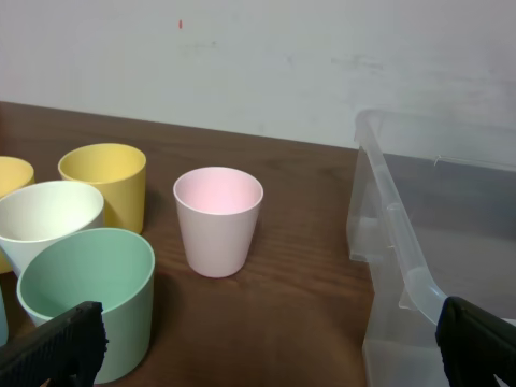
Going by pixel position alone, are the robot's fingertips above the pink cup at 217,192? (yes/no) No.
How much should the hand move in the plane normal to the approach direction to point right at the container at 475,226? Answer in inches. 10.1 inches right, 5.8 inches down.
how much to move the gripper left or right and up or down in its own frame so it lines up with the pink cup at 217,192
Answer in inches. 1.8 inches left, 3.0 inches down.
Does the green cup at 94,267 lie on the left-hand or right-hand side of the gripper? Left.
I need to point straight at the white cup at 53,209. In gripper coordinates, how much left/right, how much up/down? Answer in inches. 7.0 inches left, 2.6 inches down.
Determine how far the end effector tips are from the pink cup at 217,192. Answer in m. 0.253 metres.
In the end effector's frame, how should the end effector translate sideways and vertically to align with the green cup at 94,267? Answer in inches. 4.9 inches left, 3.4 inches down.
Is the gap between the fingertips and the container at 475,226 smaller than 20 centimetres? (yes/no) No.
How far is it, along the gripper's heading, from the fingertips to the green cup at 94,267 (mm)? 133 millimetres.
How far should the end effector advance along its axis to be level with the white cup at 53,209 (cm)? 18.5 centimetres.
